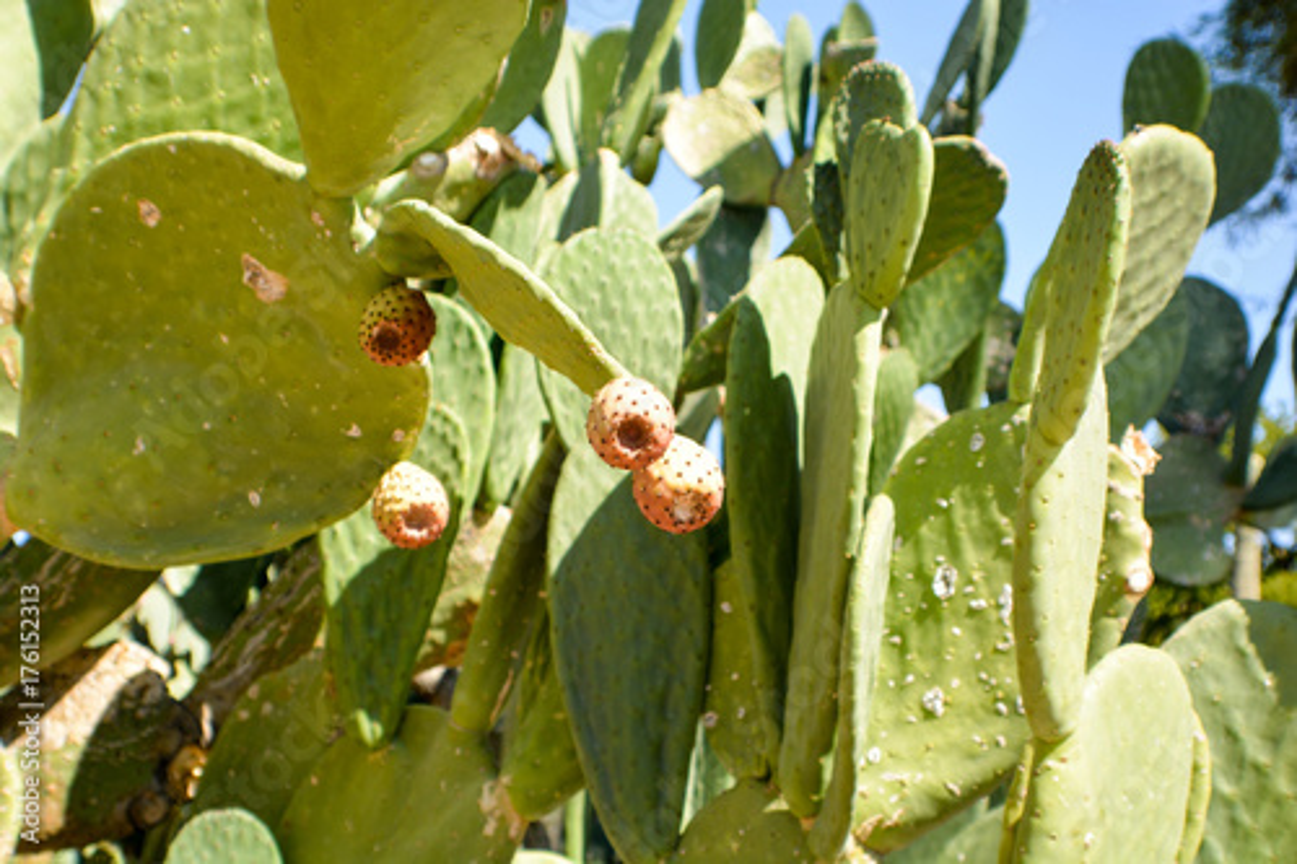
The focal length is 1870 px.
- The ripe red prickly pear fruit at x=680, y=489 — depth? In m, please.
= 1.01
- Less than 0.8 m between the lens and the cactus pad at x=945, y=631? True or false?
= False.
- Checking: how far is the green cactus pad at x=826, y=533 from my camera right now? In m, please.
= 1.26
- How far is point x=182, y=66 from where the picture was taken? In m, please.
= 1.38
